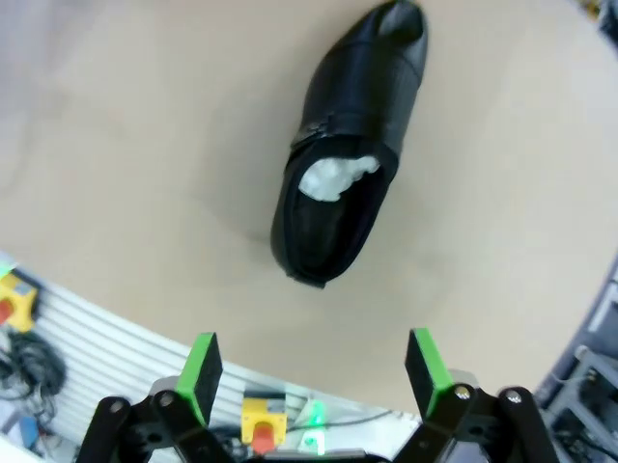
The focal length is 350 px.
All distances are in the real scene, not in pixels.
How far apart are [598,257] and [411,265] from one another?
0.312m

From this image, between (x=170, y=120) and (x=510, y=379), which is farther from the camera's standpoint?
(x=510, y=379)

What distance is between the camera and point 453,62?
0.304m

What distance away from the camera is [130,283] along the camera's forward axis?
349mm

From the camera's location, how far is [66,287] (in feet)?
1.132

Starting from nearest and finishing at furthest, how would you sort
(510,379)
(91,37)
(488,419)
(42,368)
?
(488,419) → (91,37) → (510,379) → (42,368)

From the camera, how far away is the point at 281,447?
0.586 meters

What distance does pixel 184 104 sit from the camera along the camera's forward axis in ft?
0.990

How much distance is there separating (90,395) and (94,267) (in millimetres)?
398

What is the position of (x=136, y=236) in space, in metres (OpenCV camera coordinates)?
(-0.179, -0.002, 0.335)

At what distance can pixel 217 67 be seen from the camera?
29.4 centimetres

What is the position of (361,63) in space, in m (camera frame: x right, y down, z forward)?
(0.042, -0.141, 0.256)

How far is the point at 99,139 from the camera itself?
0.302 meters

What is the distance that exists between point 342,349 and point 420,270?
0.126 m

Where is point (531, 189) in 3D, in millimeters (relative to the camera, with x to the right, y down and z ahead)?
(259, -57, 350)

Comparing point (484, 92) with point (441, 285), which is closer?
point (484, 92)

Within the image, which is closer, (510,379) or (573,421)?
(510,379)

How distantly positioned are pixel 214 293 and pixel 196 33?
0.265m

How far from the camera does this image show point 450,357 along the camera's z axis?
1.334 feet

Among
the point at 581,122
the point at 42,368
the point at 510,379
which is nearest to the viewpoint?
the point at 581,122

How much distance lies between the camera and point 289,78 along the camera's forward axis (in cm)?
30.2

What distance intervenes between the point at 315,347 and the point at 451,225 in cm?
20.3

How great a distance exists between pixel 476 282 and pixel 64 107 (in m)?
0.500
